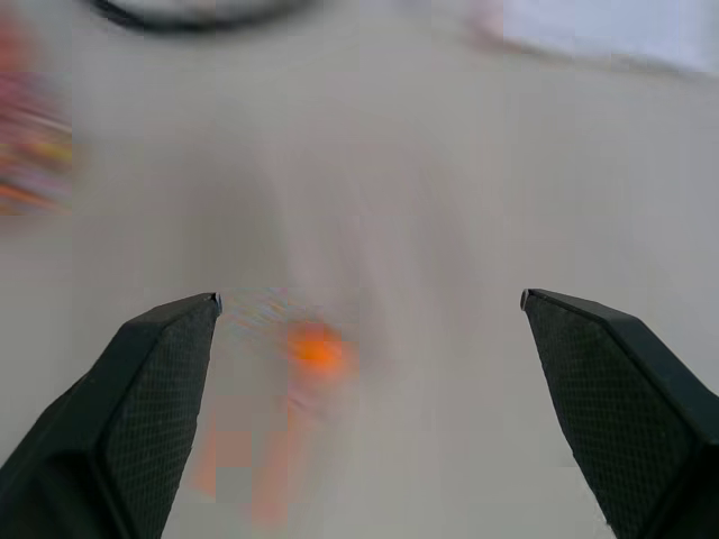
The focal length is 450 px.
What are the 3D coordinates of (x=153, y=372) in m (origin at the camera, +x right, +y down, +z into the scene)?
(-0.031, 0.016, 0.068)

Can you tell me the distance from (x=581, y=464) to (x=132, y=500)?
0.074 m

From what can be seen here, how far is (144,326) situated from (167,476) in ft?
0.083

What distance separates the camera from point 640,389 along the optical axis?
0.210ft

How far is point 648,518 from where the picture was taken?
62 millimetres

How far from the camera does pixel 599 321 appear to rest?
74mm

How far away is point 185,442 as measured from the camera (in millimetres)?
81

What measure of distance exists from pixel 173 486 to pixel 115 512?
17 mm

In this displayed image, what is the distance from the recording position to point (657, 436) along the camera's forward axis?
6.1 cm

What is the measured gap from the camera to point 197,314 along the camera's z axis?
89 mm

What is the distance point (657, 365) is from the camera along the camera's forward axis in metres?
0.065

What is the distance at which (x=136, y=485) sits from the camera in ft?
0.206

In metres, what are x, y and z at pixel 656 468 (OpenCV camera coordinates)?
(0.043, 0.028, 0.061)

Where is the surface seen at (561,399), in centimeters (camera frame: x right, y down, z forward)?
(4.1, 2.6, 8.6)

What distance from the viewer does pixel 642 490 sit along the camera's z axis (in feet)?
0.208
